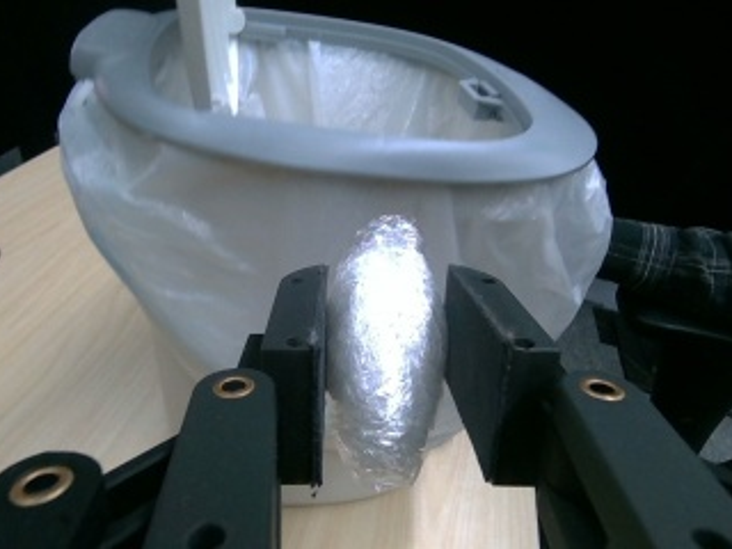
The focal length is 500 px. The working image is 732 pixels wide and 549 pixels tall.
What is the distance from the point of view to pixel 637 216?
138.9cm

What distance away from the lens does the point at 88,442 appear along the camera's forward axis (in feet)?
1.056

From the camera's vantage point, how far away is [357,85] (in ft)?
0.997

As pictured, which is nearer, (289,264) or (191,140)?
(191,140)

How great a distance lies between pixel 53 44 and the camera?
4.712 feet

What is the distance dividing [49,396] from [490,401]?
36.8 centimetres

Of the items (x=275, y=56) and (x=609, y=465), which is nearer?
(x=609, y=465)

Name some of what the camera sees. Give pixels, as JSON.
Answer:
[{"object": "clear plastic liner", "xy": [202, 229]}]

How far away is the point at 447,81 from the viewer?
29.2 centimetres

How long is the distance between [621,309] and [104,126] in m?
0.499

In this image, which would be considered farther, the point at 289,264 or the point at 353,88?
the point at 353,88

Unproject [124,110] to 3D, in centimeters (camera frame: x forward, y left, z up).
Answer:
(16.0, 8.0, 5.4)

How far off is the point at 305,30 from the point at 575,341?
1.447 metres

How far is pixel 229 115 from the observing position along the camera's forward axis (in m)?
0.158

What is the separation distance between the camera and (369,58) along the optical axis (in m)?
0.303

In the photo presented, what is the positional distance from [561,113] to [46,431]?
36.4 centimetres

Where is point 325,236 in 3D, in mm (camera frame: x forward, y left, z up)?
(170, 14, 13)

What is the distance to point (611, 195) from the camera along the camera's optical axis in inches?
54.17
